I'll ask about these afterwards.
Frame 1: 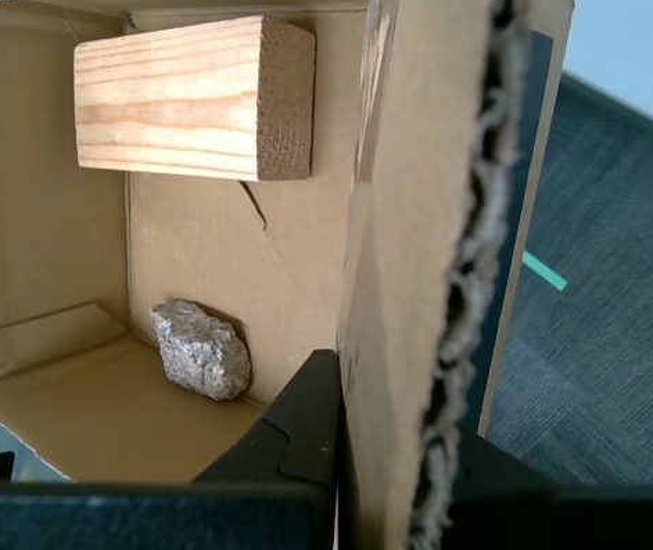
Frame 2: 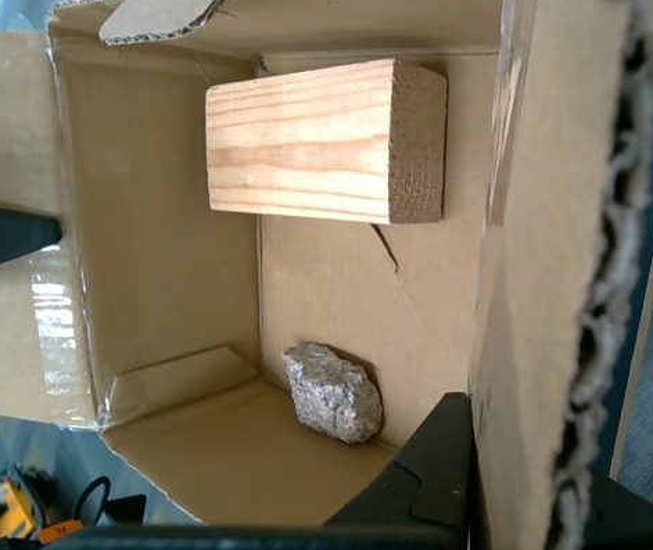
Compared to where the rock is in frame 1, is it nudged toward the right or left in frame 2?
right
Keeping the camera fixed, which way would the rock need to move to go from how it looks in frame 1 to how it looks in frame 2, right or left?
right
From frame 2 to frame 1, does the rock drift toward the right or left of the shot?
left
